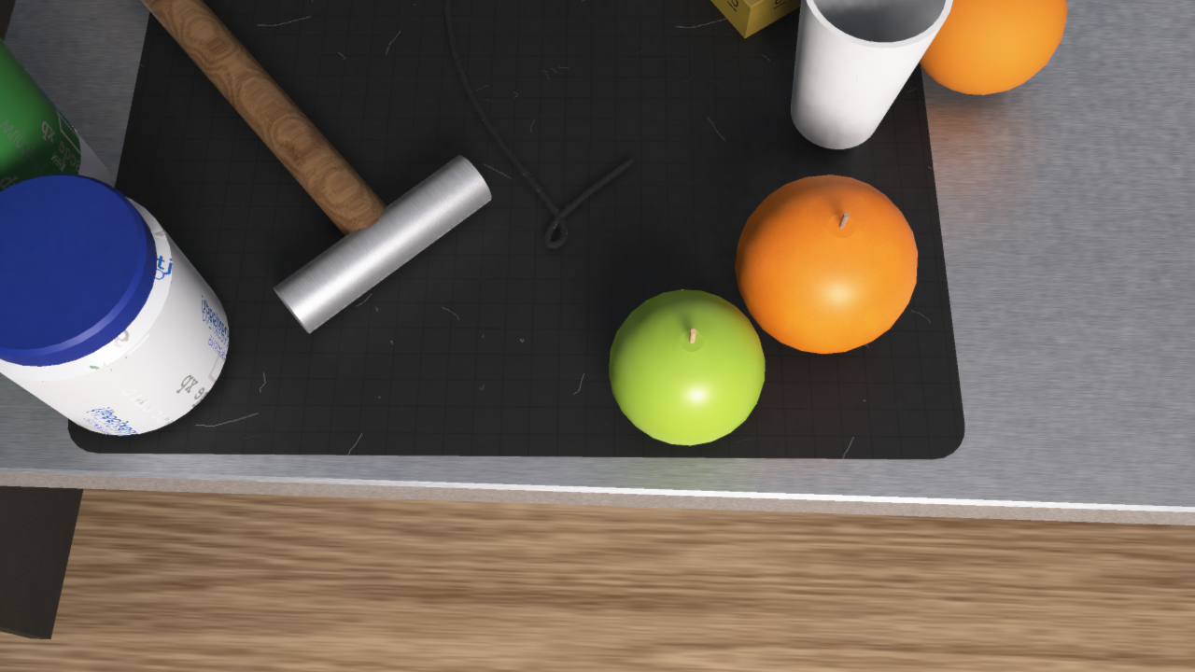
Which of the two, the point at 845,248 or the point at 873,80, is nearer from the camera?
the point at 845,248

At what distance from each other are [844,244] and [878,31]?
0.14 meters

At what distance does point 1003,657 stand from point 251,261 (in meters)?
0.87

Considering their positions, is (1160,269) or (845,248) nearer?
(845,248)

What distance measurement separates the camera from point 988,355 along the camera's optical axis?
0.52 meters

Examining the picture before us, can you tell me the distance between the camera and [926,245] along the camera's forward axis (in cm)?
54.0

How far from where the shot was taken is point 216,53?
0.56 meters

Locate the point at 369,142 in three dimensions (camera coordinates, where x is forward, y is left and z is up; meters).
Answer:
(0.564, 0.118, 0.100)

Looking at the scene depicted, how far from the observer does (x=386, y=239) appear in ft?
1.69

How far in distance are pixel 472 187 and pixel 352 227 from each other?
61mm

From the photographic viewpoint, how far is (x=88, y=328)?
418 millimetres

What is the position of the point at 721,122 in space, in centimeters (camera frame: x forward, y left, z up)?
(56.8, -6.4, 11.1)

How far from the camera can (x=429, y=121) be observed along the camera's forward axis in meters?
0.57

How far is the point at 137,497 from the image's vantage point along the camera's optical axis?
1151 mm

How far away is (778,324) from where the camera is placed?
0.48 meters

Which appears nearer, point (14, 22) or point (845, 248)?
point (845, 248)

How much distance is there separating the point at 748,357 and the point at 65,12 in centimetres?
42.3
